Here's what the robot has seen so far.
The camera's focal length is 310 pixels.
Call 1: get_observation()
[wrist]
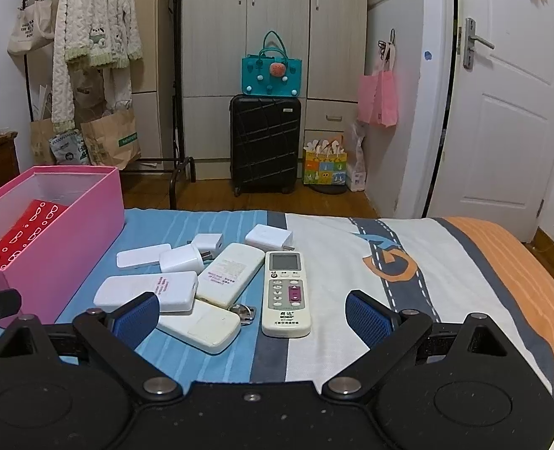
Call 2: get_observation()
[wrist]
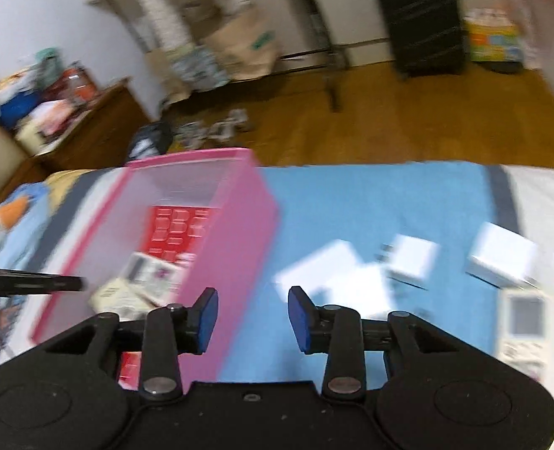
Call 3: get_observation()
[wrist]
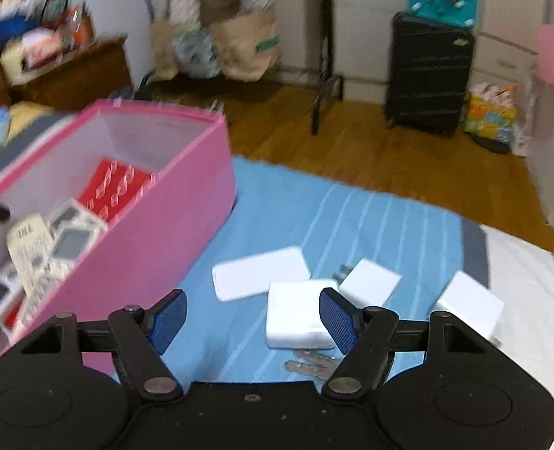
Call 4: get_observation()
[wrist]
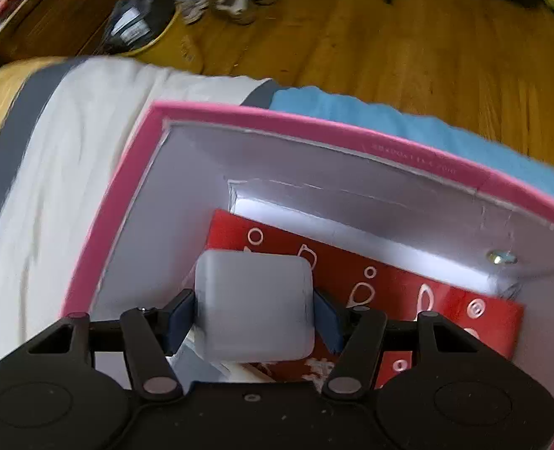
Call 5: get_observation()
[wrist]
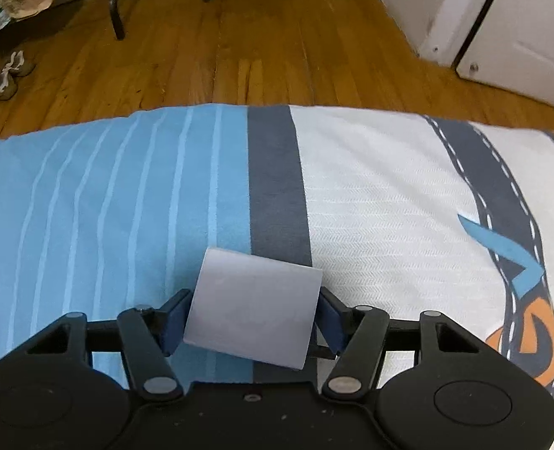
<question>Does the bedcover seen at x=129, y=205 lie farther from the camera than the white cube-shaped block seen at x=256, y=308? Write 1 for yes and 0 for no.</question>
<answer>1</answer>
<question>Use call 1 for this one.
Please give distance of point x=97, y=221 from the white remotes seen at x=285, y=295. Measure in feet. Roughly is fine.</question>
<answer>Approximately 1 foot.</answer>
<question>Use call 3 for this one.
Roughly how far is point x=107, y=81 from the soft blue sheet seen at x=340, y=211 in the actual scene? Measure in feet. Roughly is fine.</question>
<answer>Approximately 4 feet.</answer>
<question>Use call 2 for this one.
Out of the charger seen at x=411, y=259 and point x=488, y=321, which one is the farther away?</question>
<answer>The charger seen at x=411, y=259.</answer>
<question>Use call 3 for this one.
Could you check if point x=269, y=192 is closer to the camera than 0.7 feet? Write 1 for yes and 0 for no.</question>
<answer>0</answer>
